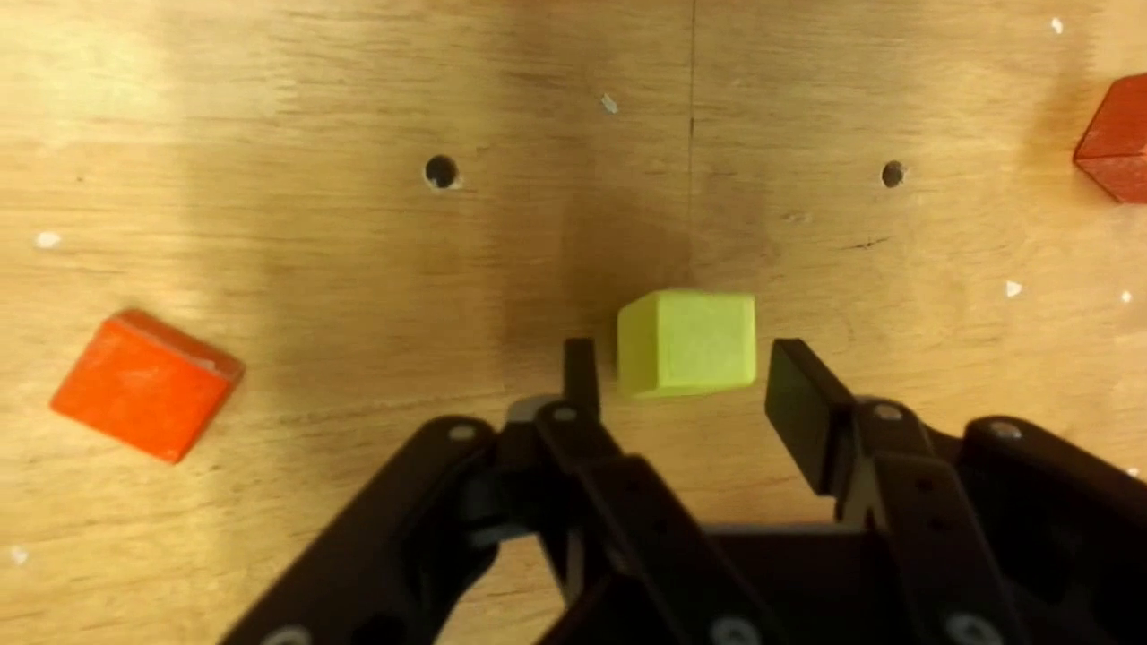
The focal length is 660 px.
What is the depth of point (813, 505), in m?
0.254
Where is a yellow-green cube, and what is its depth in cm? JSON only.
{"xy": [689, 344], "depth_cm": 18.8}
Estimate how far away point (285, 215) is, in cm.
18.3
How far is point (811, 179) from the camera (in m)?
0.228
